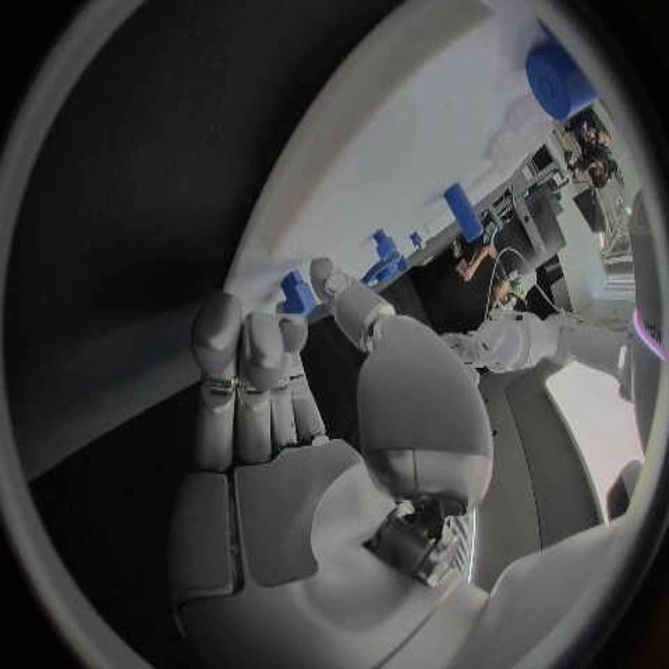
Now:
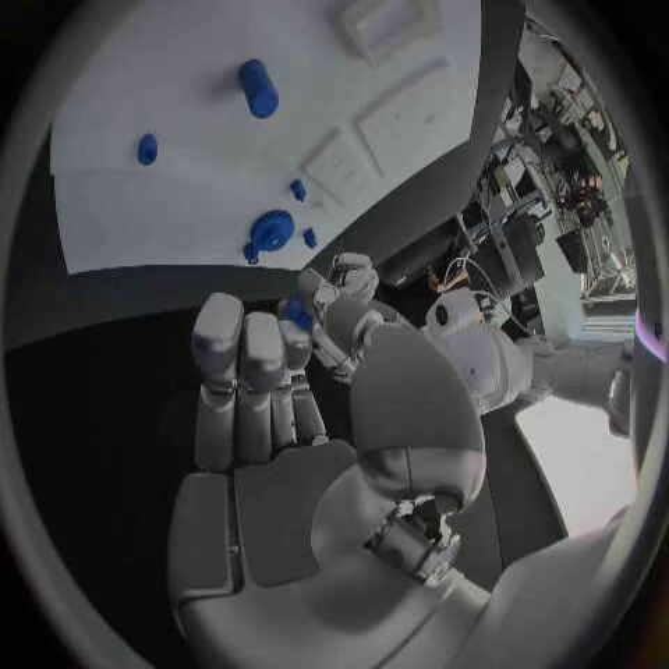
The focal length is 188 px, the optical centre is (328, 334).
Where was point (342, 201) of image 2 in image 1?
[430, 233]
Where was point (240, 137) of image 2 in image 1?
[414, 220]
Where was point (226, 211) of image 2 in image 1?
[365, 263]
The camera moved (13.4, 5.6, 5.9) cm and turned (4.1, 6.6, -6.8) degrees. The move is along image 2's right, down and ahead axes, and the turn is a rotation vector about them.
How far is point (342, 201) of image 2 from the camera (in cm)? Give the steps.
Match in image 1: (430, 233)
Lens distortion: too large to triangulate
Estimated depth ≈ 24.5 cm
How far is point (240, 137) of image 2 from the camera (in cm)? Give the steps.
Match in image 1: (414, 220)
Lens distortion: too large to triangulate
Estimated depth ≈ 10.2 cm
